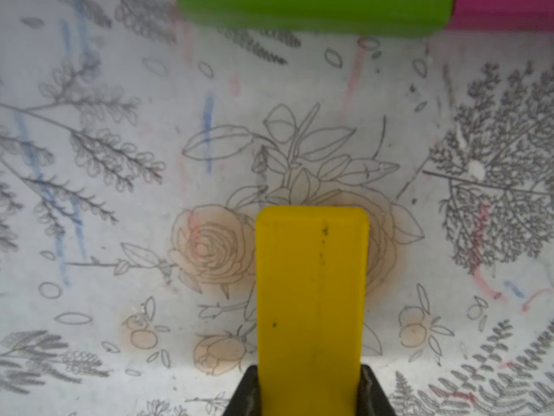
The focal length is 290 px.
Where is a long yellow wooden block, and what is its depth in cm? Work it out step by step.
Position in the image: (310, 241)
Edges: (258, 340), (361, 340)
Apparent size = 361 - 258 = 103 px
Real size ≈ 2.9 cm
Distance from the camera = focal length * real size / apparent size = 290 * 2.9 / 103 = 8.2 cm
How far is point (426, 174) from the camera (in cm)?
9.1
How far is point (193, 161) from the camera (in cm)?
8.4
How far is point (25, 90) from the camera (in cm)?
7.6
